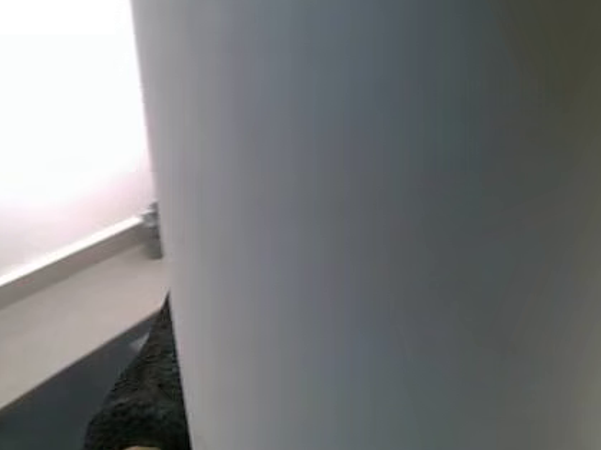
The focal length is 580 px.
What's the z-distance of the surface at 337,33 from the camera? Use cm. Round it. Digits only.
Answer: 5
2.7 cm — is the surface at 268,69 closer than that to the camera?
Answer: No.
need distance the surface at 542,158 to the surface at 369,433
Use cm. Round it. Digits only.
Answer: 3
what is distance of the surface at 369,433 to the camera
Use cm. Round it. Digits only.
Answer: 6
Distance of the surface at 299,366 from the lens? Use cm. Round it. Digits only.
Answer: 6
Depth of the surface at 547,7 from the viewer? Use cm. Round it. Digits only.
Answer: 4
The surface at 542,158 — depth? Use cm. Round it. Digits only.
Answer: 5
